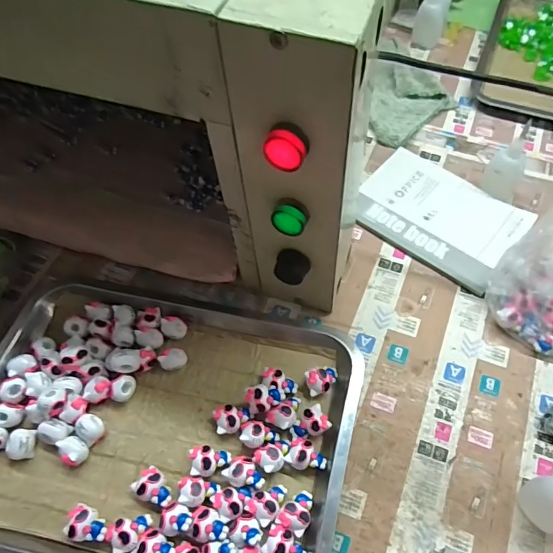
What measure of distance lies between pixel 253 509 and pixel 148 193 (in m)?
0.384

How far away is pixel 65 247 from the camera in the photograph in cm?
53.3

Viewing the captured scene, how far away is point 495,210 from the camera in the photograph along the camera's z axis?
0.536m

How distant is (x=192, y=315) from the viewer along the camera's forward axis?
1.555 ft

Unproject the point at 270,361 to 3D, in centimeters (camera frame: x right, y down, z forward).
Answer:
(-0.6, 8.7, 44.1)

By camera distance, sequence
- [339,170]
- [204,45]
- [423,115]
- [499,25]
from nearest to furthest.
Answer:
[204,45] → [339,170] → [423,115] → [499,25]

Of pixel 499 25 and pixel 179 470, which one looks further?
pixel 499 25

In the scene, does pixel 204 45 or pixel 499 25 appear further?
pixel 499 25

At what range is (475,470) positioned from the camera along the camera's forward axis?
37.3cm

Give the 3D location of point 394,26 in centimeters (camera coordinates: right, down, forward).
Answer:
(19.6, -40.1, 76.6)

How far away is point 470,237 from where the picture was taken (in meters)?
0.514

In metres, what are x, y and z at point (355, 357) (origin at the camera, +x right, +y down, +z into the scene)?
(0.077, 0.079, 0.418)

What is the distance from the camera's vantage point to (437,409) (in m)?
0.406

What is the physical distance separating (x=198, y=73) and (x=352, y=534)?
14.27 inches

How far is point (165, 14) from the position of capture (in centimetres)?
28.2

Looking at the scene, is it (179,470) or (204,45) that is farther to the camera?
(179,470)

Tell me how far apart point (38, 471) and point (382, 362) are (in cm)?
33.2

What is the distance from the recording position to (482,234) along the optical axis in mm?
516

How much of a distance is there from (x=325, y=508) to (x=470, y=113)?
56.6 centimetres

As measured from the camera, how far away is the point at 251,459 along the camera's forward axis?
37.2 cm

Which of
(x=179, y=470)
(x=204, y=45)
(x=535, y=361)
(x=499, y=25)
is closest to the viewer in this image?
(x=204, y=45)

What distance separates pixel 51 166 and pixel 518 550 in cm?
66.0

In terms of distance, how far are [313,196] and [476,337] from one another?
0.240m
